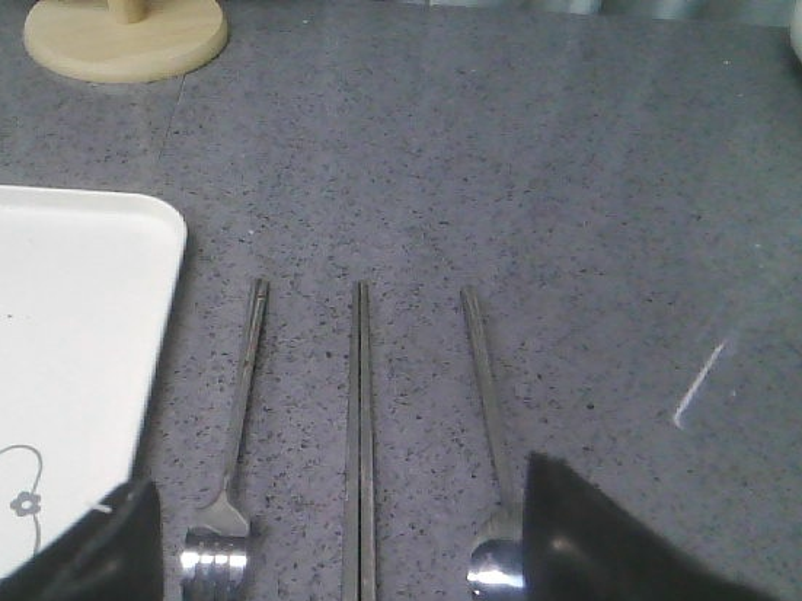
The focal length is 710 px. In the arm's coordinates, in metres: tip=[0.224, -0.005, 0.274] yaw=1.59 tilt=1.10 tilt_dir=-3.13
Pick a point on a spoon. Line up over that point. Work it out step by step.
Spoon: pixel (494, 574)
Spot straight below the gripper: below the picture
Gap right in the picture ≈ 0.058 m
Gap up in the picture ≈ 0.066 m
Picture right, in the arm's axes = (cos(yaw), sin(yaw)) = (cos(1.59), sin(1.59)) = (-0.019, 1.000)
Picture up, in the arm's axes = (-sin(yaw), cos(yaw)) = (-1.000, -0.019)
Move = gap right × picture right + gap up × picture up = 0.058 × (-0.019, 1.000) + 0.066 × (-1.000, -0.019) = (-0.067, 0.057) m
Goal = tip + move = (0.224, -0.005) + (-0.067, 0.057) = (0.157, 0.052) m
Length of the move = √((-0.067)² + 0.057²) = 0.088 m
Lined up already (within 0.02 m)? 0.088 ≥ 0.02, so no
